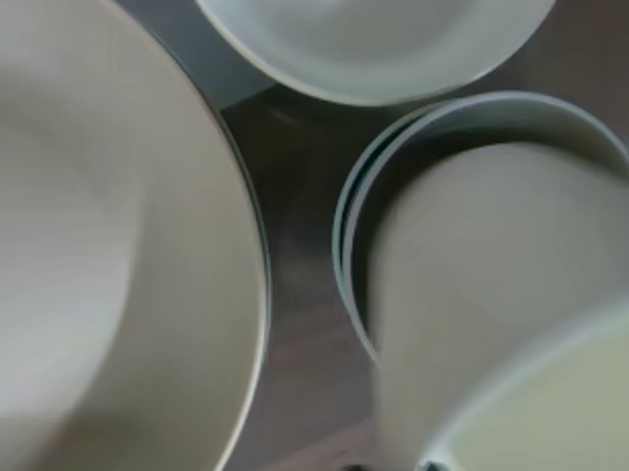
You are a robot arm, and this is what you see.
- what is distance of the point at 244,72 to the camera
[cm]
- Approximately 25.1 cm
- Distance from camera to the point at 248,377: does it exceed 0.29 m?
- No
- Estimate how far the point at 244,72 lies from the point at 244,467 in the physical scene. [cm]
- Approximately 15.5 cm
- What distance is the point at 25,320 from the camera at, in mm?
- Approximately 234 mm
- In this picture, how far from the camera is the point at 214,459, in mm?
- Approximately 199 mm
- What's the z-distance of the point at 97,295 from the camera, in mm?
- Approximately 236 mm
